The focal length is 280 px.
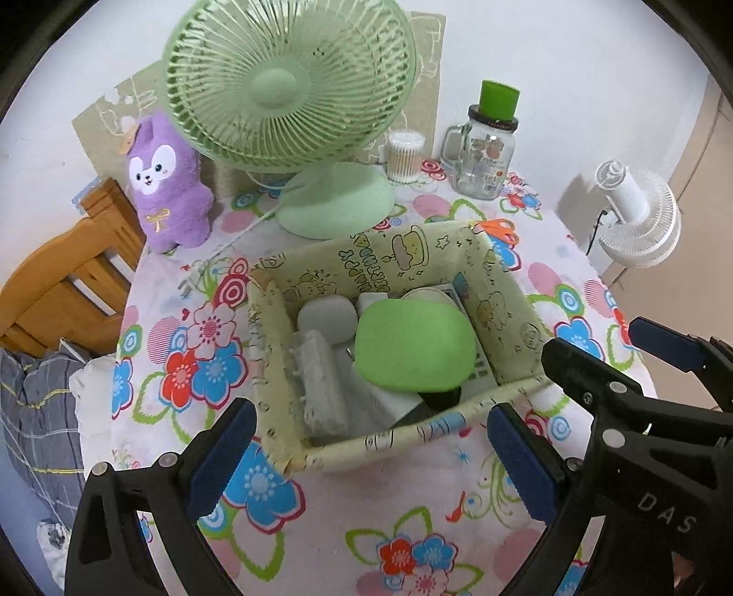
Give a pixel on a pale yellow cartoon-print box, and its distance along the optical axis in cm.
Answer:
[412,250], 23.4 cm

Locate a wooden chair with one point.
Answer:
(60, 284)

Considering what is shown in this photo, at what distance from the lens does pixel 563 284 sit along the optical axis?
309mm

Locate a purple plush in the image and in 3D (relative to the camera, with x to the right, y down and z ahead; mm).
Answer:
(167, 179), at (-269, -188, 268)

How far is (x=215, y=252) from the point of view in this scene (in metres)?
0.345

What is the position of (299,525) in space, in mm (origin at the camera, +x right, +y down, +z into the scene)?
(-62, 179, 194)

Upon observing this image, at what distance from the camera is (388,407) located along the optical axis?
0.200 metres

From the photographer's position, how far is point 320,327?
0.825ft

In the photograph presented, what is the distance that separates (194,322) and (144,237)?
271 mm

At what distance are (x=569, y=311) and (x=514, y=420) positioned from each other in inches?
11.20

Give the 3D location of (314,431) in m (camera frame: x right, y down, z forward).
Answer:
(-0.042, 0.084, 0.199)

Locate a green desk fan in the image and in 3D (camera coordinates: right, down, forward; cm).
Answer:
[293, 92], at (-5.5, -16.5, 14.8)

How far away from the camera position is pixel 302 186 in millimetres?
363

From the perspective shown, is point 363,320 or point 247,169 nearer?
point 363,320

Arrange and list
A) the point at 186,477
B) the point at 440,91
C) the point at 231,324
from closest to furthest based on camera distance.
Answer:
the point at 186,477, the point at 231,324, the point at 440,91

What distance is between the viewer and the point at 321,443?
0.724ft

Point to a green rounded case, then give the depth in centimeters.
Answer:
(415, 349), 20.5 centimeters

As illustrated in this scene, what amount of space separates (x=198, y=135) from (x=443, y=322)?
0.276 meters

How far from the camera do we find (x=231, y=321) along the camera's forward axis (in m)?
0.294

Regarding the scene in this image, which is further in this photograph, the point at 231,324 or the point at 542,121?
the point at 542,121

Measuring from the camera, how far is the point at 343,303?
0.251 m

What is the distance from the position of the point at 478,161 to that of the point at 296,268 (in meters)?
0.301
